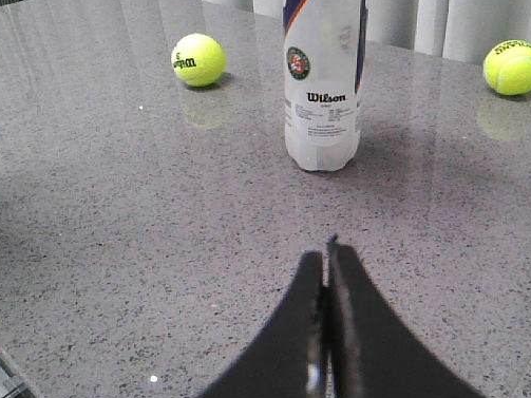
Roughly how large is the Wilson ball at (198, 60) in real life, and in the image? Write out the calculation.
Actual size ≈ 6.7 cm
Edges: (176, 45), (221, 75)
Size in pixels = √((221 - 176)² + (75 - 45)²) = 54 px
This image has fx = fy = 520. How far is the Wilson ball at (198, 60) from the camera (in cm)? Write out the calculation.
Distance from the camera = focal length × actual size / size in pixels = 520 × 6.7 / 54 = 64.5 cm
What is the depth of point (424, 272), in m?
0.394
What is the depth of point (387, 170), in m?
0.512
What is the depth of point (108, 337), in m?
0.353
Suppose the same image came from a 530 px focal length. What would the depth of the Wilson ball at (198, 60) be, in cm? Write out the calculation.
Distance from the camera = focal length × actual size / size in pixels = 530 × 6.7 / 54 = 65.8 cm
